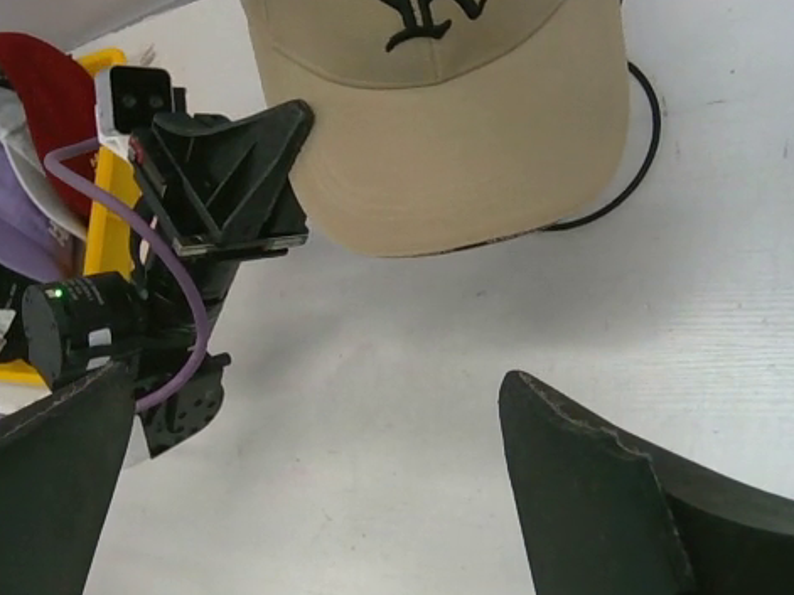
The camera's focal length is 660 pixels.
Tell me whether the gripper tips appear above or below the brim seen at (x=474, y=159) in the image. Below
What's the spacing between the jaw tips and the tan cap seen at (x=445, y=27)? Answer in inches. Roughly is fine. About 7 inches
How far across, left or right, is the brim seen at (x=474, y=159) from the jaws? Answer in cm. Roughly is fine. 6 centimeters to the right
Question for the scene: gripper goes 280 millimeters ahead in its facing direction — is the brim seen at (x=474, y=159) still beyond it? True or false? False
